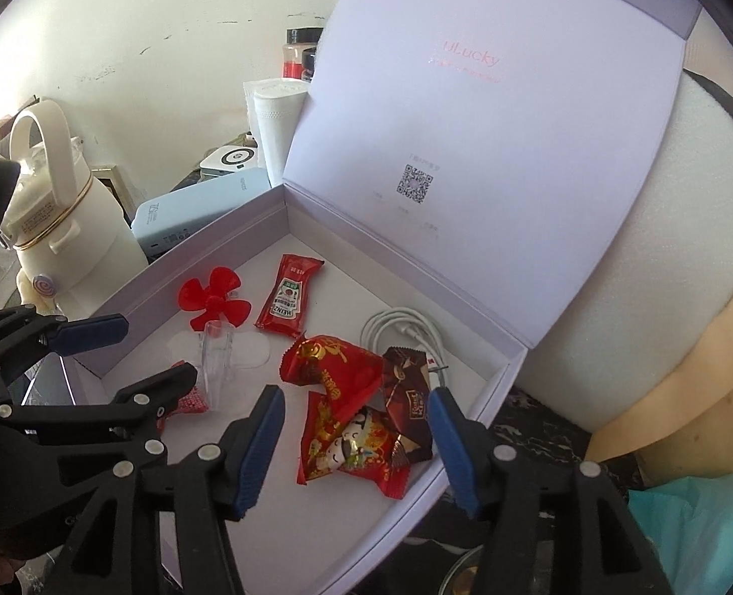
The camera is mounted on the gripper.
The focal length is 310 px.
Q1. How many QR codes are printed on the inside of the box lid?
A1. One.

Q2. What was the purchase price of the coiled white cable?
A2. The photo cannot show that.

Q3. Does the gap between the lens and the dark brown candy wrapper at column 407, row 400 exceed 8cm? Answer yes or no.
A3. yes

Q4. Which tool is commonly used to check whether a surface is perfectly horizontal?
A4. A spirit level.

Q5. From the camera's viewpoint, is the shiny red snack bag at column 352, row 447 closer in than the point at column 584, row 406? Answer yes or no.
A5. yes

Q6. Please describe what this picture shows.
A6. An open pale lavender box on a dark marbled surface holds red and brown wrapped items, a ketchup packet, a red propeller-like piece and a coiled white cable, with black gripper parts in the foreground.

